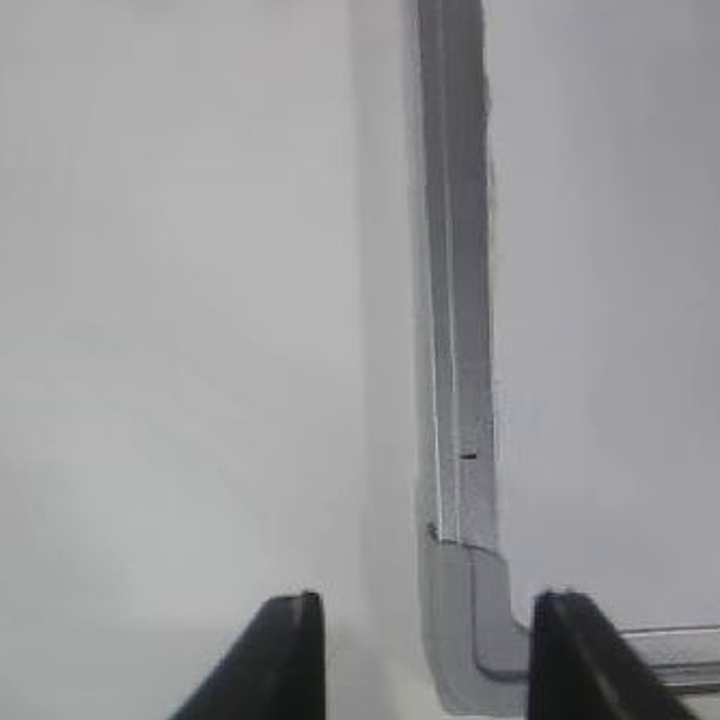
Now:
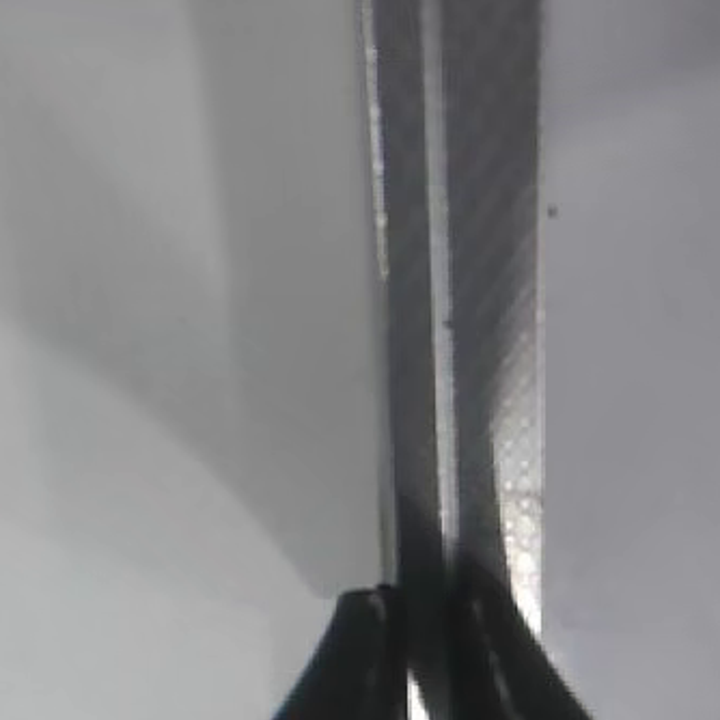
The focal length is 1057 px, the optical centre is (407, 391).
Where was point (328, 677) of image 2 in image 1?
on the gripper
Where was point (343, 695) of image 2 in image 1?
on the gripper
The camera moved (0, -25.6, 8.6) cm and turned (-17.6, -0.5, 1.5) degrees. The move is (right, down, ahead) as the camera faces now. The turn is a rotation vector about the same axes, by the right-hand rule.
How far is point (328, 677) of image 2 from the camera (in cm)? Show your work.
Same point in image 1: it moves with the camera, so can't triangulate
Depth ≈ 9.5 cm
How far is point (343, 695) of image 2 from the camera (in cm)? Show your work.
Same point in image 1: it moves with the camera, so can't triangulate
Depth ≈ 9.2 cm
